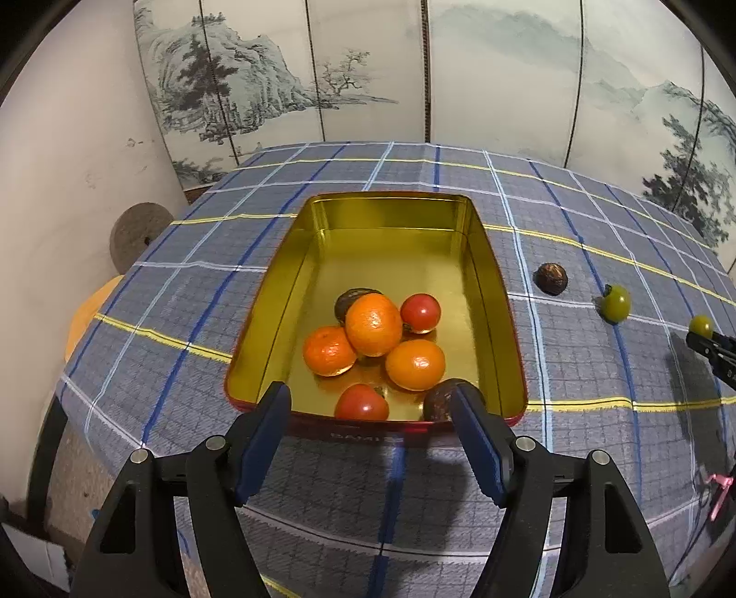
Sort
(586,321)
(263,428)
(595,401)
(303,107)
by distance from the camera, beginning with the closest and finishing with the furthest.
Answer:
(263,428), (595,401), (586,321), (303,107)

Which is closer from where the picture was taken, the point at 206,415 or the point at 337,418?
the point at 337,418

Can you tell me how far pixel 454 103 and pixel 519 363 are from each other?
88.9 centimetres

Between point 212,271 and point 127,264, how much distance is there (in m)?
1.336

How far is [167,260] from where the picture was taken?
13.09 inches

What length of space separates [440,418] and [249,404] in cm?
11.1

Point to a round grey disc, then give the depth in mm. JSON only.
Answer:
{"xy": [138, 234], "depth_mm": 1111}

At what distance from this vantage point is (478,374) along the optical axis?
0.197 m

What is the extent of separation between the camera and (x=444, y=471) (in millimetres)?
155

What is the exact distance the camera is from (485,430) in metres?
0.078

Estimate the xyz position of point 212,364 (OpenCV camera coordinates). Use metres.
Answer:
(-0.136, 0.046, 0.218)

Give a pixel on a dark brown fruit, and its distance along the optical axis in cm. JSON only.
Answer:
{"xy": [550, 278], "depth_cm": 23.3}

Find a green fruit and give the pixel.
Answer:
(615, 302)

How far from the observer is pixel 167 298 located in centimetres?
27.9

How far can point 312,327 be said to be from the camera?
0.774 feet

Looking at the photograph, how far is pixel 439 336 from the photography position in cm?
22.2

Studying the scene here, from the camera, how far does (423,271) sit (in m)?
0.270

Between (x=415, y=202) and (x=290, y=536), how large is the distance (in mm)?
318

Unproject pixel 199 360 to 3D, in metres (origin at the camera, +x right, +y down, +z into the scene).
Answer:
(-0.153, 0.045, 0.221)

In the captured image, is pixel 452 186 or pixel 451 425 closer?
pixel 451 425
